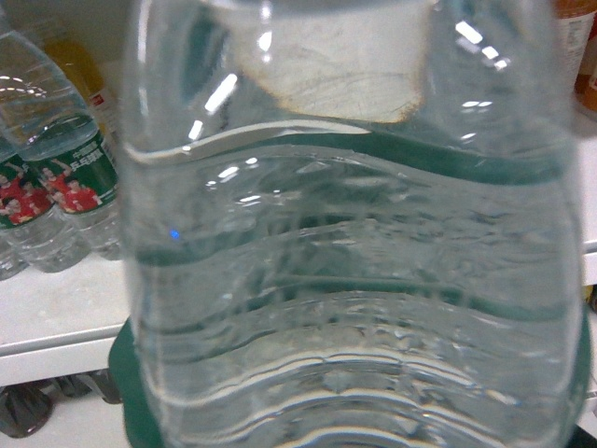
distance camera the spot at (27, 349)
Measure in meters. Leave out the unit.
0.304
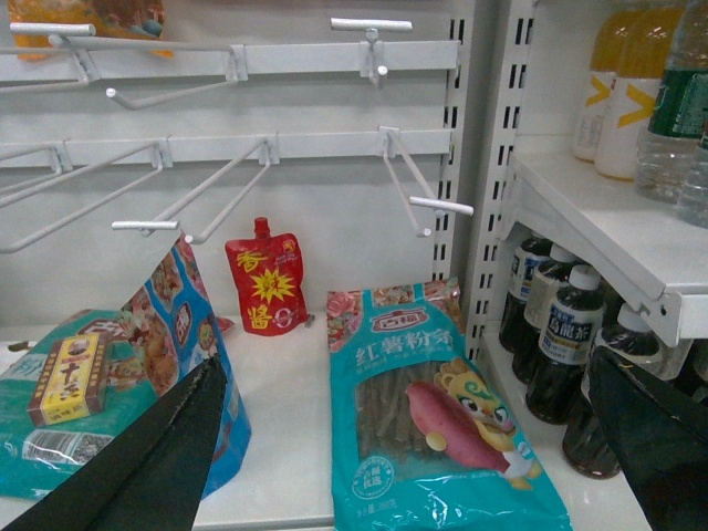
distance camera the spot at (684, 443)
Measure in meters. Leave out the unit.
0.076
